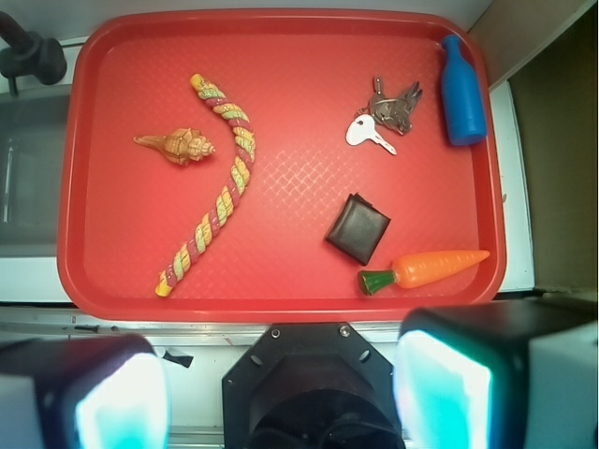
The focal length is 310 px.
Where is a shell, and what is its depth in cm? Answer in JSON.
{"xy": [178, 146], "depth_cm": 26.5}
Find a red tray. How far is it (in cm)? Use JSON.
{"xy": [281, 304], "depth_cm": 27.4}
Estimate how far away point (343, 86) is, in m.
0.295
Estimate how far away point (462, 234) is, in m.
0.286
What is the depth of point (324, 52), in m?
0.298
